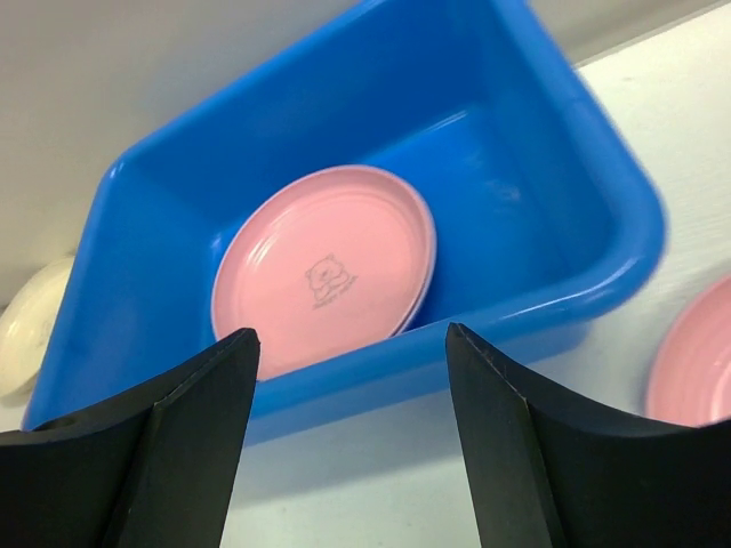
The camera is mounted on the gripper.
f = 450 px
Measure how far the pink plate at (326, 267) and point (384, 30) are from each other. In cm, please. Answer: ~19.4cm
